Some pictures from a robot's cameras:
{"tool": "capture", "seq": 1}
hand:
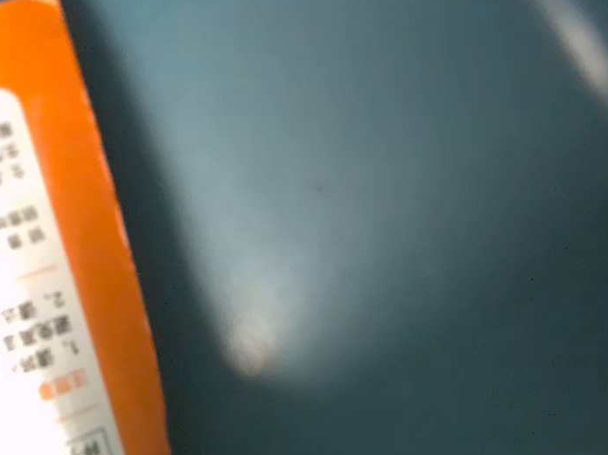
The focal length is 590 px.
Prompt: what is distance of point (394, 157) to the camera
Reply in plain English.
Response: Point (394, 157) sits about 0.078m away.

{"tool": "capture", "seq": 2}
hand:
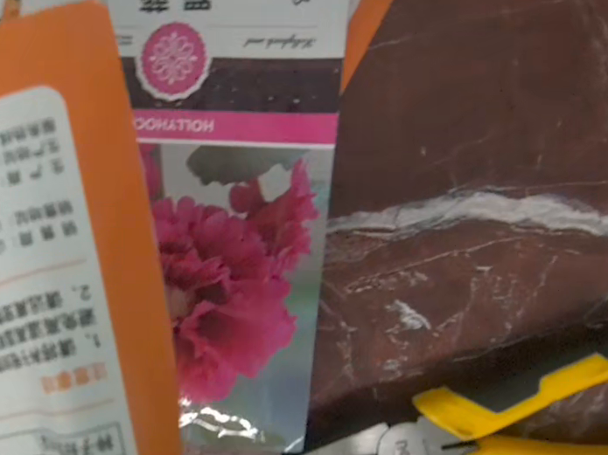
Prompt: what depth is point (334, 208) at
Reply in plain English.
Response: Point (334, 208) sits about 0.238m away.

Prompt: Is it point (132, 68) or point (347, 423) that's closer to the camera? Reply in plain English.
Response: Going with point (132, 68).

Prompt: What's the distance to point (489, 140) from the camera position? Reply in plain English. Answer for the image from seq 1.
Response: Looks like 0.076m.

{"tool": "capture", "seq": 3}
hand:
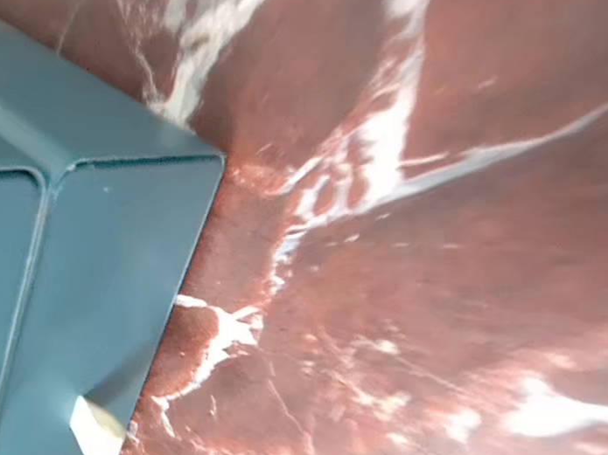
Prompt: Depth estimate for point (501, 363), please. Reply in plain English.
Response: Point (501, 363) sits about 0.172m away.

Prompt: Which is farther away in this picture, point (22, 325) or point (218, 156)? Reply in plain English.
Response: I think point (218, 156).

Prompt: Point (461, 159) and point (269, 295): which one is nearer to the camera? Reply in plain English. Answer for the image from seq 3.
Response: Point (461, 159) is closer to the camera.

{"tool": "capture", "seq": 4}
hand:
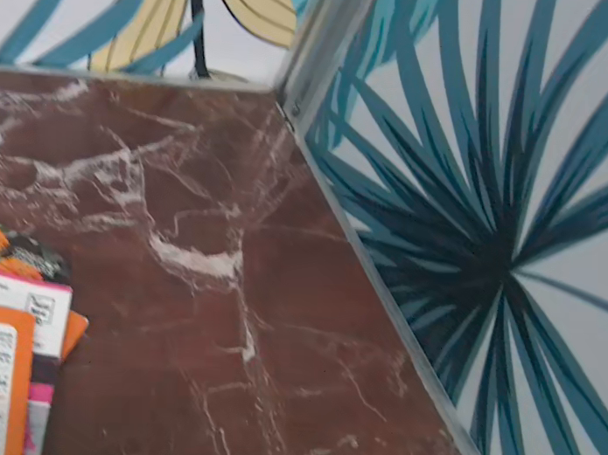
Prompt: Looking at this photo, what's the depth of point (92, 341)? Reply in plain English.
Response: Its depth is about 0.320m.

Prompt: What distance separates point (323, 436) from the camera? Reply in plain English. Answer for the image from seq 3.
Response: I'd say 0.196m.

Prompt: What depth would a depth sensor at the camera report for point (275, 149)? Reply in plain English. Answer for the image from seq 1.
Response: Close to 0.080m.

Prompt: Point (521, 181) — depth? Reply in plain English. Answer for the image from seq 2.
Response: Roughly 0.241m from the viewpoint.

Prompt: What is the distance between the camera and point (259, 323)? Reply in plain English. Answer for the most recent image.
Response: Depth: 0.384m.

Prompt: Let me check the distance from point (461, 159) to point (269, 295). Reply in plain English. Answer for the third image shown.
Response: It's about 0.067m.

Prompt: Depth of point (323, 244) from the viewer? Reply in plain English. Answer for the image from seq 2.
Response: 0.221m or so.

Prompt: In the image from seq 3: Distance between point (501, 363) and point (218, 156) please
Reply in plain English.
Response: It's about 0.096m.

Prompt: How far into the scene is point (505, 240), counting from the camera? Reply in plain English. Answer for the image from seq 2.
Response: The depth is 0.242m.

